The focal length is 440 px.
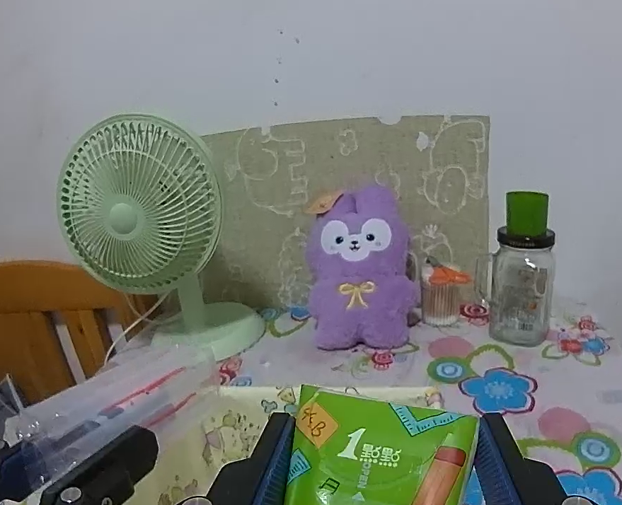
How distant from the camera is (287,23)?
0.58m

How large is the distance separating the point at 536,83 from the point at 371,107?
0.24 meters

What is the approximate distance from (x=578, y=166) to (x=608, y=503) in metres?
0.48

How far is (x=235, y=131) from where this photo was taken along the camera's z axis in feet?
2.10

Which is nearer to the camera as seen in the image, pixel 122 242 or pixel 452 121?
pixel 122 242

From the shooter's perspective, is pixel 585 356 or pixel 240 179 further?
pixel 240 179

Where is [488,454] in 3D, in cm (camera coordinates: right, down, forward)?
(4.2, 4.8, 9.0)

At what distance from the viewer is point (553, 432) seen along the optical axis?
325 mm

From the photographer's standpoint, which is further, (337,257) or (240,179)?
(240,179)

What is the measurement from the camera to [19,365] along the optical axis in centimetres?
85.9

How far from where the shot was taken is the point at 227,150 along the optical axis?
0.65 m

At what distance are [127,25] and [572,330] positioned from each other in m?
0.84

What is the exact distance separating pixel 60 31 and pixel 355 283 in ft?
2.36

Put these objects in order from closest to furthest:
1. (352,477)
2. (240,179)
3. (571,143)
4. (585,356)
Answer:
(352,477) → (585,356) → (571,143) → (240,179)

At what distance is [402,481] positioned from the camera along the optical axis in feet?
0.29

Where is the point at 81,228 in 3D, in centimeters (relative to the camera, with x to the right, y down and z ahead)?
(-28.1, -3.8, 48.0)

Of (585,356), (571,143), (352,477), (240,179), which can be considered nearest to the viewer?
(352,477)

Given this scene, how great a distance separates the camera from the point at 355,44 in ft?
1.87

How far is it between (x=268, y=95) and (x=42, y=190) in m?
0.49

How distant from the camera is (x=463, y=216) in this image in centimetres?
60.3

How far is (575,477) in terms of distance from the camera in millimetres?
268

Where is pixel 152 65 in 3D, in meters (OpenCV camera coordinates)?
(-0.266, -0.308, 0.635)

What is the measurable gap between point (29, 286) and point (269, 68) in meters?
0.64
